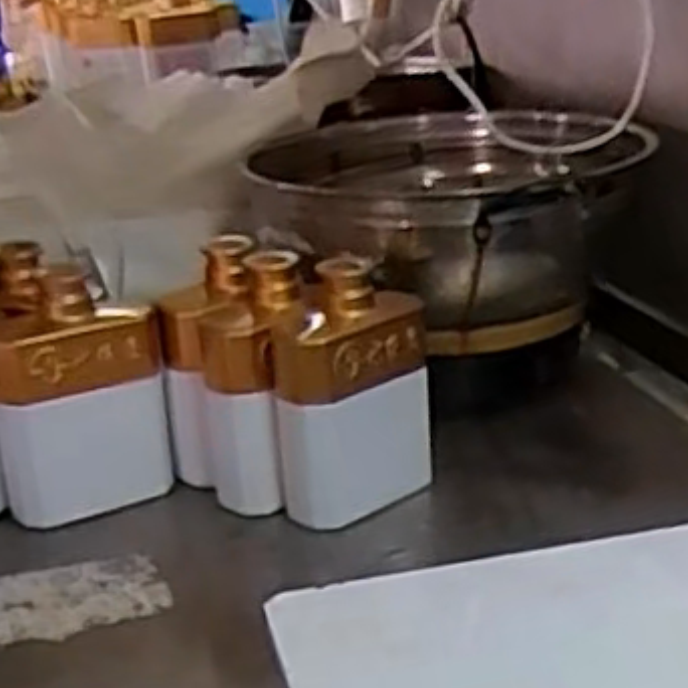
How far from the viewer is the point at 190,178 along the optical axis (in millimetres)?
1053

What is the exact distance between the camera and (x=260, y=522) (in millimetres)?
812

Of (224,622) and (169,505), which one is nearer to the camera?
(224,622)

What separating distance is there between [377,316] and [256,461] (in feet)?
0.430

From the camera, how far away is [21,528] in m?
0.820

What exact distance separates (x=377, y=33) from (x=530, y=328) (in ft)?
2.888

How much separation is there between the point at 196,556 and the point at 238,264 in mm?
202

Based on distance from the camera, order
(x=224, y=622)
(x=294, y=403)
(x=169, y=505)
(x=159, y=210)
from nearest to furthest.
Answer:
(x=224, y=622) → (x=294, y=403) → (x=169, y=505) → (x=159, y=210)

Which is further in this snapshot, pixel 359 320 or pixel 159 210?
pixel 159 210

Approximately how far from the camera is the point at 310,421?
2.499 ft

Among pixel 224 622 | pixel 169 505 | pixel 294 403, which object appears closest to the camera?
pixel 224 622

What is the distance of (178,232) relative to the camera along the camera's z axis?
1088mm

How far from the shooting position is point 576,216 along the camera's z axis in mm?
828

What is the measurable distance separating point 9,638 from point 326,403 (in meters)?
0.242

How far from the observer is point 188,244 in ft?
3.610

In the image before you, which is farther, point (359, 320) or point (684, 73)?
point (684, 73)

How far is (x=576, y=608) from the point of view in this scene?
460mm

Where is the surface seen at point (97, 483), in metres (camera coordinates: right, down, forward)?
(-0.173, 0.099, 0.832)

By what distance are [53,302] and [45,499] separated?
137mm

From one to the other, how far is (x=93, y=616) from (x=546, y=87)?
36.59 inches

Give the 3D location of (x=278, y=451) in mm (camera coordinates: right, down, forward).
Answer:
(-44, 73, 795)

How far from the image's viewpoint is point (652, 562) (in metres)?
0.469

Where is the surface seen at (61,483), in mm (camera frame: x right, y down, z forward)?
(-196, 98, 825)
